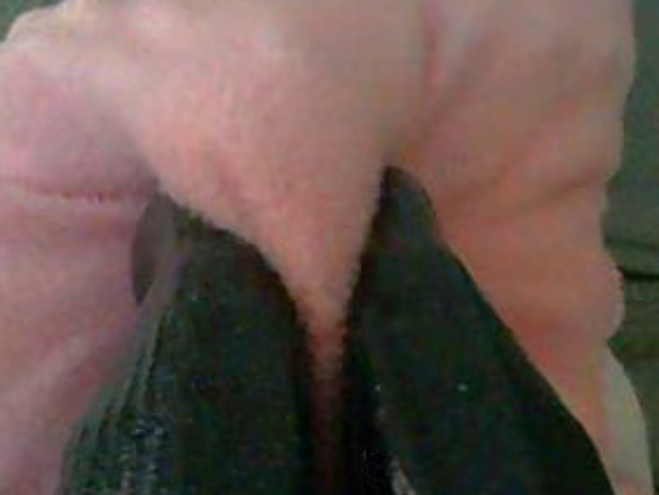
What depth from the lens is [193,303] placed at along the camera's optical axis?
69mm

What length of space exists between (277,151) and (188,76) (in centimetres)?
1.6

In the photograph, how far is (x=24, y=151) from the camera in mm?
107

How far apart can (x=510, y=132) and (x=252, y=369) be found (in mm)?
72

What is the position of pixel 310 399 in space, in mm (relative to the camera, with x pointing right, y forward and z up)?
(-2, 72, -11)

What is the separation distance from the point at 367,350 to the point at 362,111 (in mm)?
28

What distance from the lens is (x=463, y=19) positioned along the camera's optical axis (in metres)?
0.122

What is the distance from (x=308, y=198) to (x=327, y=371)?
0.014 meters

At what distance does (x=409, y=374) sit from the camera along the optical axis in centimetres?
6.8

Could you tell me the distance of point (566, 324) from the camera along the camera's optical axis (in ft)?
0.436

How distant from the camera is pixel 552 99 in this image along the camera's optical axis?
0.131 m

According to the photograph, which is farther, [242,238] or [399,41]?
[399,41]

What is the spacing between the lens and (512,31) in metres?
0.126

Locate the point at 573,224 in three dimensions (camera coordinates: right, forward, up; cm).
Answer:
(3.3, 13.5, 0.3)

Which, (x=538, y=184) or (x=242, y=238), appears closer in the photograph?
(x=242, y=238)

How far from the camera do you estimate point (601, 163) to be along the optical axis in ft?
0.452

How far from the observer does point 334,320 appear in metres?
0.074

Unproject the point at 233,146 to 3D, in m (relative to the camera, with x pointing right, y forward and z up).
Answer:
(-0.008, 0.080, 0.008)
